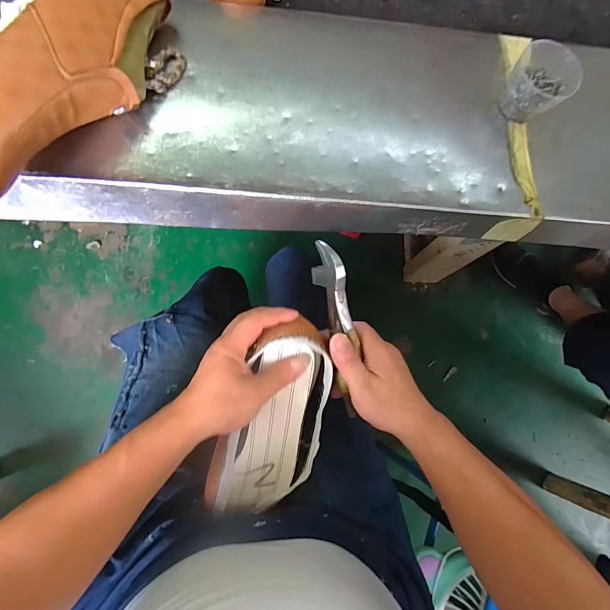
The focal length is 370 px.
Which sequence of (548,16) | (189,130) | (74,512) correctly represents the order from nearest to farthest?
(74,512), (189,130), (548,16)

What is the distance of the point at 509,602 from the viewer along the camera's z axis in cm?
31.4

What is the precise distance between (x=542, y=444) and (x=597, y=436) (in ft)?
0.551

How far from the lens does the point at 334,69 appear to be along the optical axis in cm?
38.9

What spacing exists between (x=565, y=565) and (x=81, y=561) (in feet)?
1.251

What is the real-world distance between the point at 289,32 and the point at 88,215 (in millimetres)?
287

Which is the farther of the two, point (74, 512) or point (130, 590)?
point (130, 590)

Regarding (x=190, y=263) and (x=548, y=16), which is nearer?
(x=548, y=16)

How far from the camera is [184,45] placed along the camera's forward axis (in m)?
0.382

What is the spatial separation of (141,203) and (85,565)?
1.032ft

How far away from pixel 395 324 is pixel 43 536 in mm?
922

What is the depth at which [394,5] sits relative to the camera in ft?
1.532

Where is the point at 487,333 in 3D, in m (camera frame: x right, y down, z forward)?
(0.527, 0.082, 1.060)

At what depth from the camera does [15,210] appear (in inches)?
14.16

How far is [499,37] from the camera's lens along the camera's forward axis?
41.7 cm

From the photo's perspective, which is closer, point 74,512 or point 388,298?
point 74,512

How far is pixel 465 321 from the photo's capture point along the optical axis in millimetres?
1071

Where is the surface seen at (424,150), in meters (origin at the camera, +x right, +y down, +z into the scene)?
(0.125, -0.161, 0.383)

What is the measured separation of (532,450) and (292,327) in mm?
1001

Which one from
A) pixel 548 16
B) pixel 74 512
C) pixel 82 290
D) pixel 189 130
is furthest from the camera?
pixel 82 290

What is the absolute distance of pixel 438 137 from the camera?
388mm

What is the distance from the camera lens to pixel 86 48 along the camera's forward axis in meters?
0.301

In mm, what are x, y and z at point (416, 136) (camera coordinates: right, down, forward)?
(117, -177, 386)
